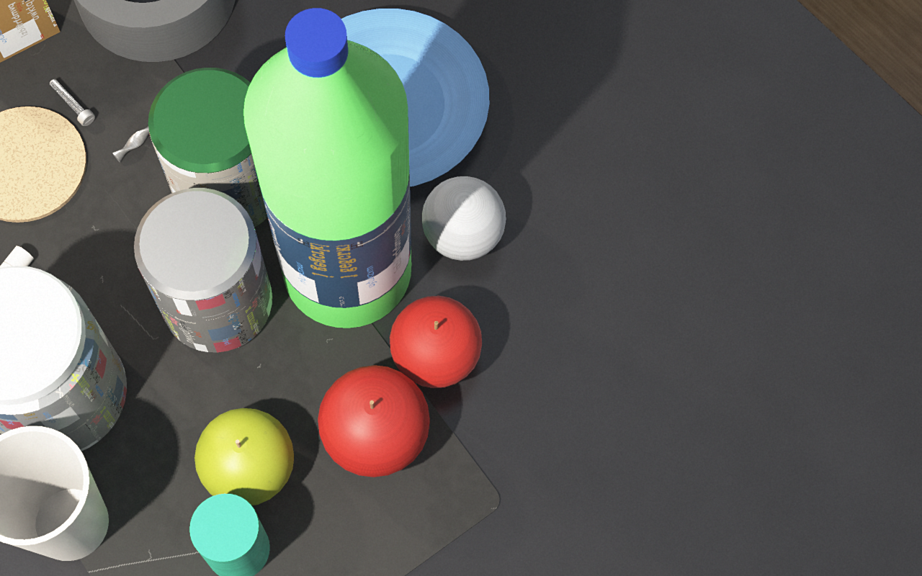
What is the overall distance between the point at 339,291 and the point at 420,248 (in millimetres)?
105

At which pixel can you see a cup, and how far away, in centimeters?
(48, 495), 94.3 centimeters

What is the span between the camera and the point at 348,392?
91.5 cm

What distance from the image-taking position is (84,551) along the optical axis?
920 millimetres

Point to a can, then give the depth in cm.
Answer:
(207,137), 92.1 cm

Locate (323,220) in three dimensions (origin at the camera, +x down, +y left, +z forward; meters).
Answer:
(-0.038, 0.076, 0.823)

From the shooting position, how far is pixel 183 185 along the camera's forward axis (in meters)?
0.944

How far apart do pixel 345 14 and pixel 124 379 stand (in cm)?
31.6

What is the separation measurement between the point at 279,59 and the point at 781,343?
16.62 inches

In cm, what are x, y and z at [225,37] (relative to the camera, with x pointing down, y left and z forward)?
(-18.2, 17.1, 107.2)

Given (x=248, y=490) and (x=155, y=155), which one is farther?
(x=155, y=155)

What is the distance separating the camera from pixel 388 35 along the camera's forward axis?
1.064 metres

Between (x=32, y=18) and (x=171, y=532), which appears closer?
(x=171, y=532)

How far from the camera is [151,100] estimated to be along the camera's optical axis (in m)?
1.051

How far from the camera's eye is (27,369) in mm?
846

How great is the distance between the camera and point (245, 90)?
36.72 inches

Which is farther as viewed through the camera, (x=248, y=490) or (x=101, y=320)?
(x=101, y=320)

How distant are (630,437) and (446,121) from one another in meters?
0.259

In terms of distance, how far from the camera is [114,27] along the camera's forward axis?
3.358 ft
